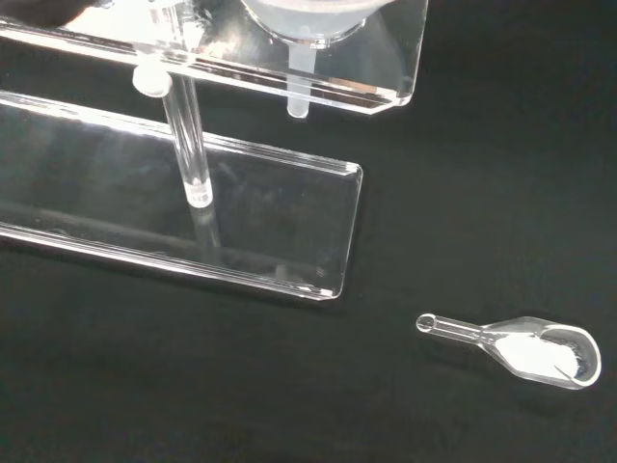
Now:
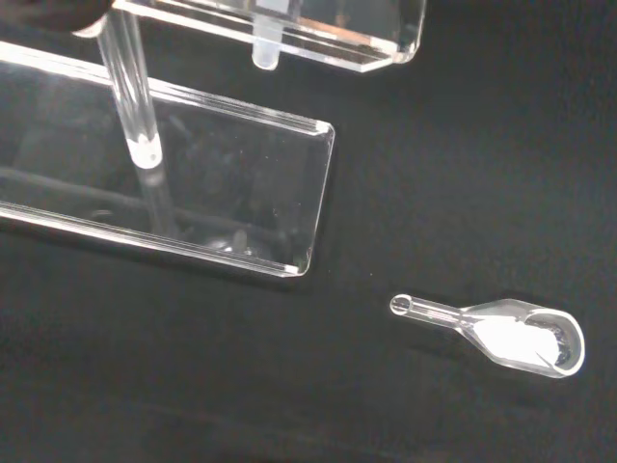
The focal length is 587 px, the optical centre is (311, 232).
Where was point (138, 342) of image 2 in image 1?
[193, 357]
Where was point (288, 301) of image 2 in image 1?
[324, 320]
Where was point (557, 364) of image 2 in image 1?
[576, 376]
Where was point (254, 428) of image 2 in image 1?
[296, 434]
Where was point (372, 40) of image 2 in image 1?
[377, 90]
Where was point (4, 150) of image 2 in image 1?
[81, 196]
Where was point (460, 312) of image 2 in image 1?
[481, 329]
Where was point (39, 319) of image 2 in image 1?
[110, 338]
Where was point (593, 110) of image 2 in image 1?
[601, 144]
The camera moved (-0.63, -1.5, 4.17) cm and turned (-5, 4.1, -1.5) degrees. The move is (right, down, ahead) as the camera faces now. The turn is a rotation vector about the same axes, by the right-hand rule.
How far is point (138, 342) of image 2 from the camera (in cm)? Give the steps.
Same point in image 1: (193, 357)
Lens distortion: small
With the camera's turn undone = (193, 357) rotated by (5, -4.1, 1.5) degrees = (148, 302)
Shift in y = 302 - 342 = -40 px
Pixels from centre = 302 - 232 = 70 px
Depth = (focal length * move down - pixels from centre * move ahead) / shift = (587 * (-1.5) - 70 * 4.17) / (-40) = (-880.5 - 291.9) / (-40) = -1172.4 / (-40) = 29.3 cm
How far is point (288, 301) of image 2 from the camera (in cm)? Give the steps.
Same point in image 1: (324, 320)
Lens distortion: small
With the camera's turn undone = (324, 320) rotated by (5, -4.1, 1.5) degrees = (280, 268)
Shift in y = 268 - 301 = -33 px
Pixels from centre = 268 - 232 = 36 px
Depth = (focal length * move down - pixels from centre * move ahead) / shift = (587 * (-1.5) - 36 * 4.17) / (-33) = (-880.5 - 150.12) / (-33) = -1030.62 / (-33) = 31.2 cm
